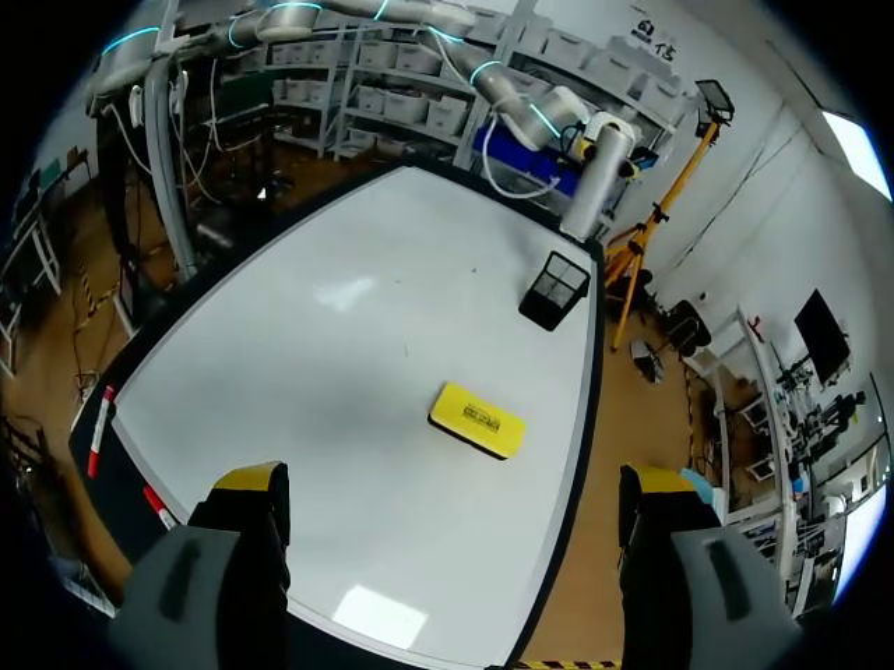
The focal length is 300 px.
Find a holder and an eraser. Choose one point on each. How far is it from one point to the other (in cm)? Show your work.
Holder: at (555, 292), depth ~ 43.3 cm
Eraser: at (475, 420), depth ~ 32.2 cm
Gap in the image plane ~ 21.1 cm
Depth gap = 43.3 - 32.2 = 11.1 cm
Distance = sqrt(gap in the image plane**2 + depth gap**2) = sqrt(21.1**2 + 11.1**2) = 23.8 cm
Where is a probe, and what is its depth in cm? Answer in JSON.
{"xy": [585, 196], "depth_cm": 34.7}
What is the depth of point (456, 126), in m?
1.691
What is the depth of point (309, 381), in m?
0.316
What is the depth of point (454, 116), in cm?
163.5
